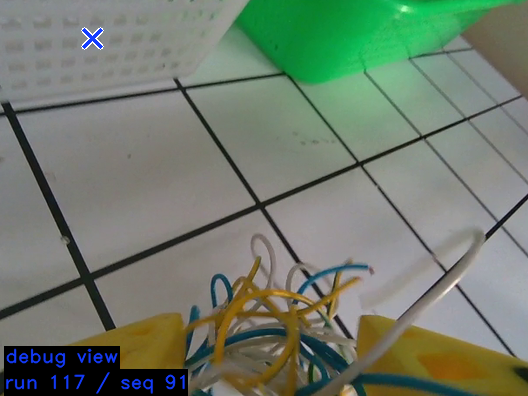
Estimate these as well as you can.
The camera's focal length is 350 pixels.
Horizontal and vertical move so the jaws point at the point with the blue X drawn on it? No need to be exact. Adjust 8 centimeters left and 7 centimeters up.
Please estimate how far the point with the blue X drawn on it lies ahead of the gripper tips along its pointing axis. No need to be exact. About 10 centimeters.
